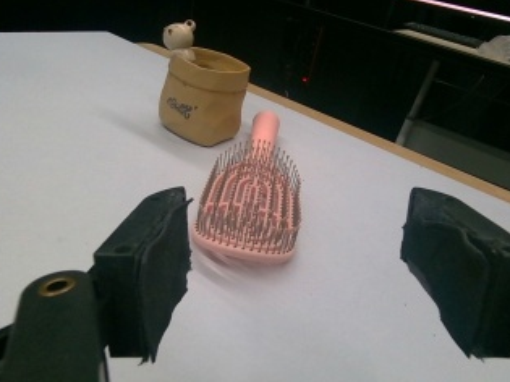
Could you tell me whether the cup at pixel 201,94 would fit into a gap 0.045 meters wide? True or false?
false
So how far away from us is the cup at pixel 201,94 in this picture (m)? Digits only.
0.323
